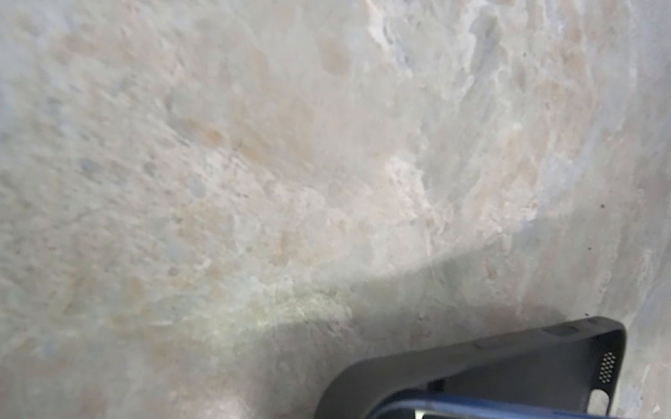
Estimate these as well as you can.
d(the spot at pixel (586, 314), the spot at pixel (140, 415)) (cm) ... 18
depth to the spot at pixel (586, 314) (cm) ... 19
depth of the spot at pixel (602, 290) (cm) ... 19
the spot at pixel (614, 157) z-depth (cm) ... 19
